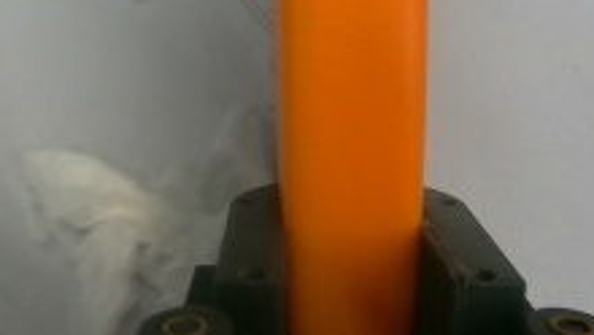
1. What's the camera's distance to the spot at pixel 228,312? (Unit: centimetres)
I'd say 7.5 cm.
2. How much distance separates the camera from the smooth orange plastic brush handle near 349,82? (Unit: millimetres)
It's 84 mm away.
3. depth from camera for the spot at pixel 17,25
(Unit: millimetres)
Roughly 148 mm from the viewpoint.
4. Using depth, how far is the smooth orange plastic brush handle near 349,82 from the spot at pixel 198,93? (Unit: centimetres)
Somewhere around 8.0 cm.
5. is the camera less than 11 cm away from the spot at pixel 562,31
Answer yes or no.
no
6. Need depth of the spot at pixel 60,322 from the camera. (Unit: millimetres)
The depth is 141 mm.
